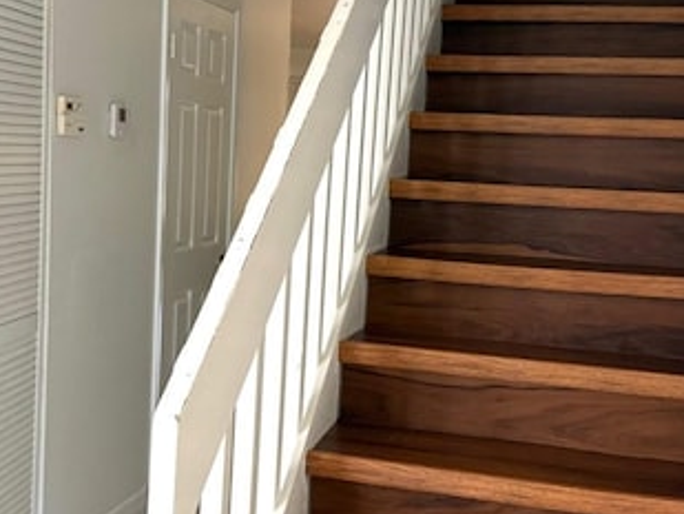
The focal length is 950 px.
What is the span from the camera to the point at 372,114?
2223 mm

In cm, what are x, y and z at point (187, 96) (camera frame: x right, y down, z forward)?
(-59, -61, 359)

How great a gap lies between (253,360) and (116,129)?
171cm

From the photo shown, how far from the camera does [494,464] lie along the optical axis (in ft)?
6.12

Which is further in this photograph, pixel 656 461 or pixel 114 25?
pixel 114 25

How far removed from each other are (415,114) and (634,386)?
1.01 metres

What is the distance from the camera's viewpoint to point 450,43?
9.84 ft

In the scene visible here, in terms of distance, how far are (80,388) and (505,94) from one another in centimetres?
159

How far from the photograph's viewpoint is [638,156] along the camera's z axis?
2494 mm

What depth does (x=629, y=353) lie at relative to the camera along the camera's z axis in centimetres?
215

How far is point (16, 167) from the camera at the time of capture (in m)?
2.52

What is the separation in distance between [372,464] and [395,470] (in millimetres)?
45

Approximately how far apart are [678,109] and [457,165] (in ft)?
2.03

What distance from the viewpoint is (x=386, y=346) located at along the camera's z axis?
2060mm

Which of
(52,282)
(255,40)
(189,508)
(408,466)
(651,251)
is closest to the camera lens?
(189,508)

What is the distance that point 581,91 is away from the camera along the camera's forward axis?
2.70m

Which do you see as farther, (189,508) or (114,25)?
(114,25)

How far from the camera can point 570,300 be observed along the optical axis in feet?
7.15

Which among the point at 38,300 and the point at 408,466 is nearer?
the point at 408,466

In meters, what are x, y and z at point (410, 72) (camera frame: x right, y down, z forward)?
(0.19, -0.51, 2.63)

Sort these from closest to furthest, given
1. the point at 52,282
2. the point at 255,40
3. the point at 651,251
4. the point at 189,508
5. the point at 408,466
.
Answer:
the point at 189,508 < the point at 408,466 < the point at 651,251 < the point at 52,282 < the point at 255,40

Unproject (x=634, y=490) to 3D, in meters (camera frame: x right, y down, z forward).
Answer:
(0.53, 0.43, 1.76)

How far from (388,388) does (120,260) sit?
55.9 inches
